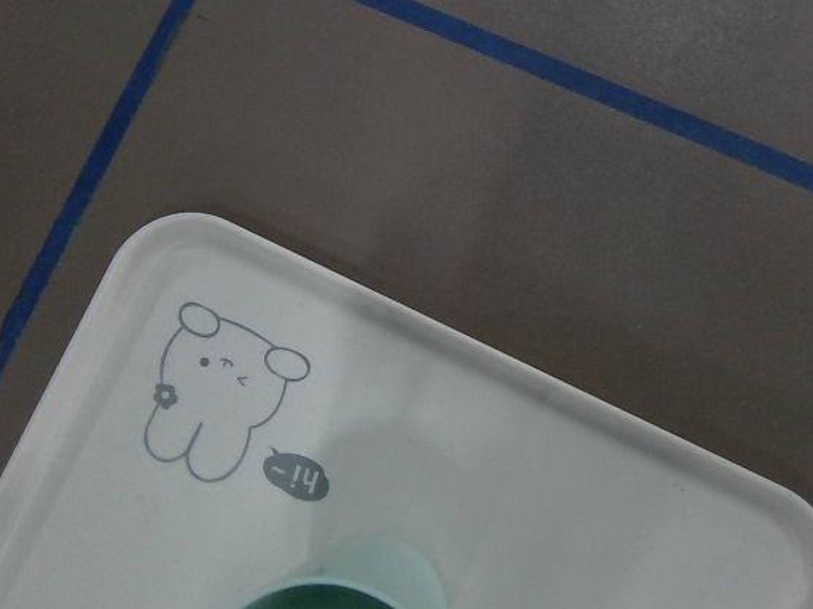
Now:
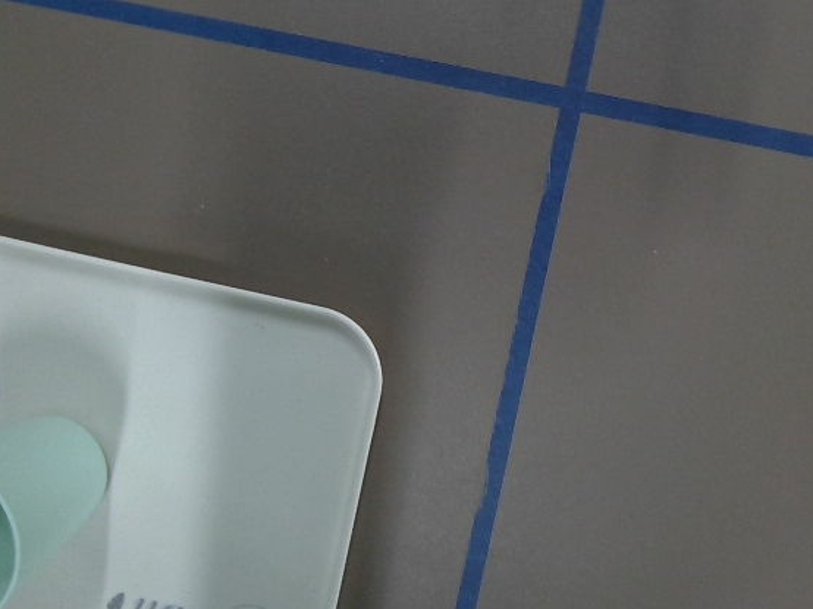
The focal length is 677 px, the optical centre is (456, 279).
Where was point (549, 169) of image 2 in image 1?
out of view
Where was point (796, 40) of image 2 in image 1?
out of view
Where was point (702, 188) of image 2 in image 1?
out of view
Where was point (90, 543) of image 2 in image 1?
out of view
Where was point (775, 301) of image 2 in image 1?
out of view
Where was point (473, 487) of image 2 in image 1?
out of view
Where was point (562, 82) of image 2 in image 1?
out of view
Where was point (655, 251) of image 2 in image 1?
out of view
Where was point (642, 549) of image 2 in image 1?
out of view
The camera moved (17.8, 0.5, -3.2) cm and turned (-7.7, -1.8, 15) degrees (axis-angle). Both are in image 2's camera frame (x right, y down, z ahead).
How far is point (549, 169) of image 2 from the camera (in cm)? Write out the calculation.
Same point in image 1: out of view, so can't triangulate
Estimated depth ≈ 32.2 cm
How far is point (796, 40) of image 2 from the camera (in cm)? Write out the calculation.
Same point in image 1: out of view, so can't triangulate
Estimated depth ≈ 31.4 cm
